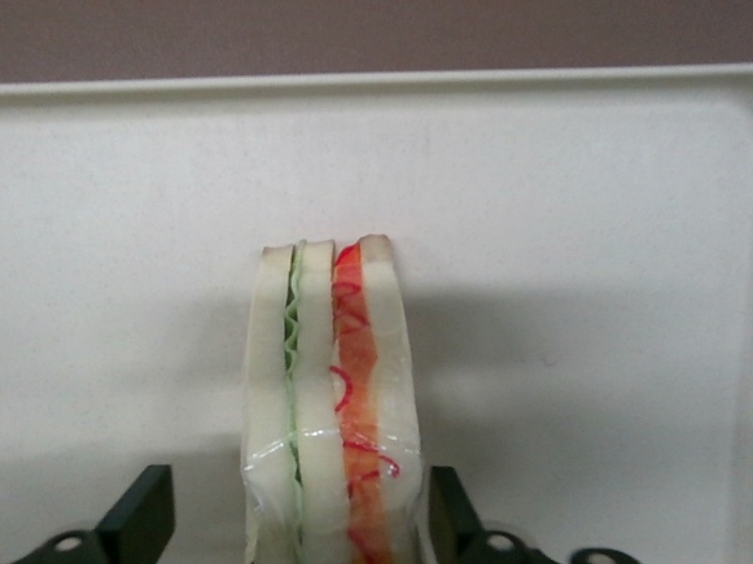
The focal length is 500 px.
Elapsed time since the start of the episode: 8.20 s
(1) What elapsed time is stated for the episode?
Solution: The stated elapsed time is 8.20 s.
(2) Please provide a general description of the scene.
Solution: A sandwich in clear wrapping stands in a pale tray, with its layered fillings of green and orange-red visible between slices of white bread. Two black gripper fingers appear at the bottom of the view, one on each side of the sandwich. A brownish surface is visible beyond the far edge of the tray.
(3) Am I to the right of the cream tray at (79, 259), meaning I should slide left? Answer in JSON.
Solution: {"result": true}
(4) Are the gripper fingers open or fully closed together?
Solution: Open, with a gap between them
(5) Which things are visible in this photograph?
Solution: A sandwich, a pale tray, two black gripper fingers and a brownish surface are visible.
(6) In the gripper frame, what is the left/right and up/down move toward the sandwich at (332, 428) (cm)? Answer in JSON. Use signs: + is right and up.
Solution: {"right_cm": 0.9, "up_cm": 2.7}
(7) Project the fingertip-to-cream tray at (79, 259) vector onto the approach axis: how long is it (cm)? Answer in JSON.
Solution: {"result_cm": 3.2}
